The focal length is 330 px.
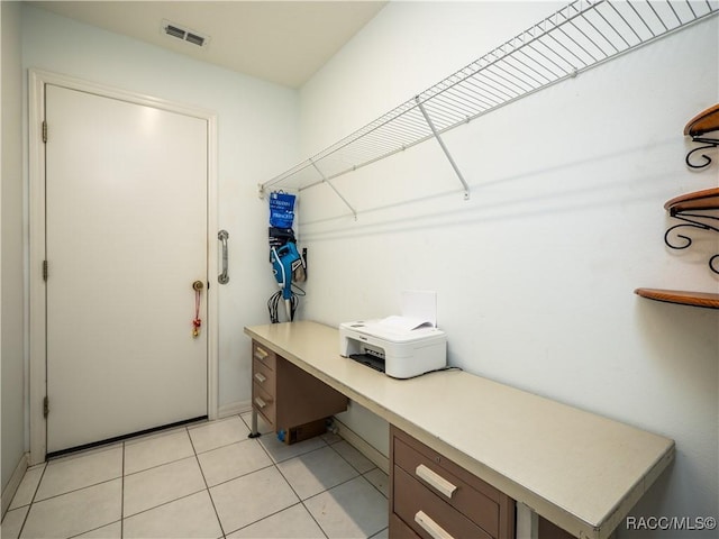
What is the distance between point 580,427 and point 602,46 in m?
1.18

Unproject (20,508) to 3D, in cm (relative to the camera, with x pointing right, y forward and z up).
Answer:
(-166, 160, -117)

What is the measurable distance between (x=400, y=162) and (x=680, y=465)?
5.24 ft

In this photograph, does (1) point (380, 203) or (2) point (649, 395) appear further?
(1) point (380, 203)

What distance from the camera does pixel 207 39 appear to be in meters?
2.23

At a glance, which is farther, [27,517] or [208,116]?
[208,116]

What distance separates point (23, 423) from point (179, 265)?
4.07ft

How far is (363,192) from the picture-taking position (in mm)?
2105

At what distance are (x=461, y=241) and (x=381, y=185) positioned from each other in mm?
684

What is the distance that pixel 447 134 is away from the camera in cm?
155

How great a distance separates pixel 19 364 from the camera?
1876 millimetres

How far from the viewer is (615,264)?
3.34 feet

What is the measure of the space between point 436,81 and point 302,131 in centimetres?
153

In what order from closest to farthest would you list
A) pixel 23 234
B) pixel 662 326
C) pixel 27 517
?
1. pixel 662 326
2. pixel 27 517
3. pixel 23 234

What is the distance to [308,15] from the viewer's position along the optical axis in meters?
2.01

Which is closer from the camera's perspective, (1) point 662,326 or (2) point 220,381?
(1) point 662,326

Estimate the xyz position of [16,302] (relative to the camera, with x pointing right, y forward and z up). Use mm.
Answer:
(-1894, 1809, -183)

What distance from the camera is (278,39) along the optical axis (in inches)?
87.7

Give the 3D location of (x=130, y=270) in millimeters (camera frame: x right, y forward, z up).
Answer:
(-1564, 2242, -4)

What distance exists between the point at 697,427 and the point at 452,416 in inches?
24.7

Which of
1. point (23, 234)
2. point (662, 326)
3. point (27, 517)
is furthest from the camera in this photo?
point (23, 234)

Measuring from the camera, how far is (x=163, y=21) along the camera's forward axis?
207 centimetres

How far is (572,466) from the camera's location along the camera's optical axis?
0.77 metres
